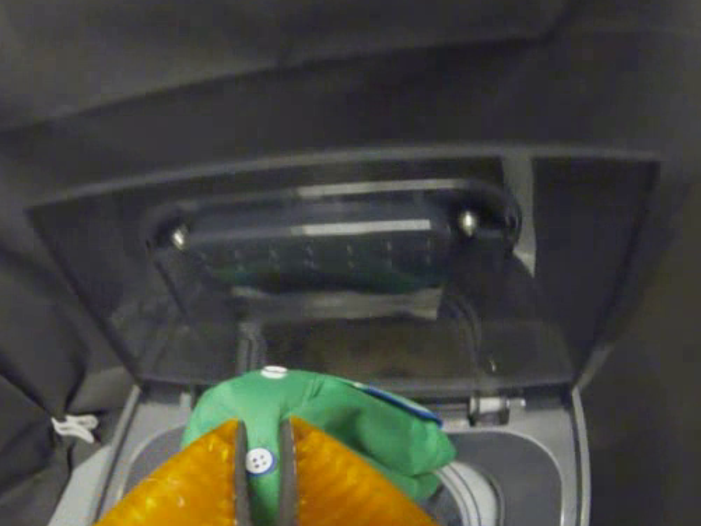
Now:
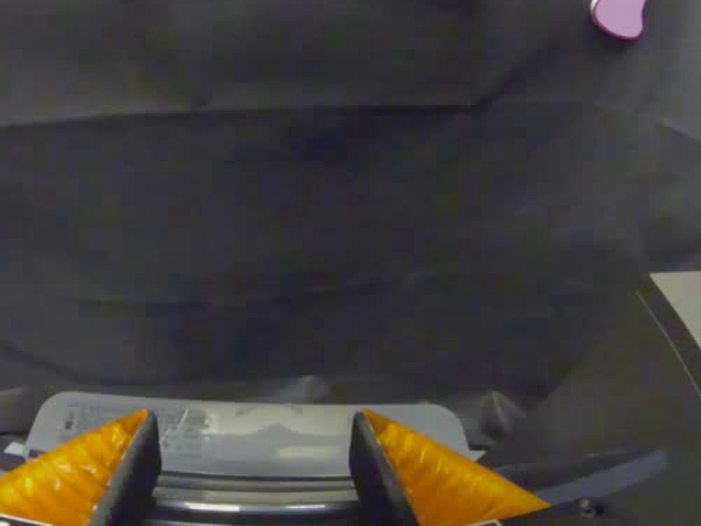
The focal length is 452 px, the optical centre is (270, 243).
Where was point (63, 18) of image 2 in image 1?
[149, 2]
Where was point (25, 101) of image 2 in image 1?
[130, 77]
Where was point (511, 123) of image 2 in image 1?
[580, 53]
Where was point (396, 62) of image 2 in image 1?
[456, 4]
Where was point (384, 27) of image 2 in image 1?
out of view
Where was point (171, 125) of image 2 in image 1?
[266, 83]
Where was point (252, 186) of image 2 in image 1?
[350, 133]
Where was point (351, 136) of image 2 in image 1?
[432, 77]
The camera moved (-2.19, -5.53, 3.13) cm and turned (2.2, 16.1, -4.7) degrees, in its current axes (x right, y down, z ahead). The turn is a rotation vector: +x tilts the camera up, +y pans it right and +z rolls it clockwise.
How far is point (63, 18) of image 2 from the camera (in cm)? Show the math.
In image 1: (149, 2)
Lens distortion: too large to triangulate
Estimated depth ≈ 33.6 cm
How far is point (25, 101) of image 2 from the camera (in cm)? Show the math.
In image 1: (130, 77)
Lens distortion: too large to triangulate
Estimated depth ≈ 38.8 cm
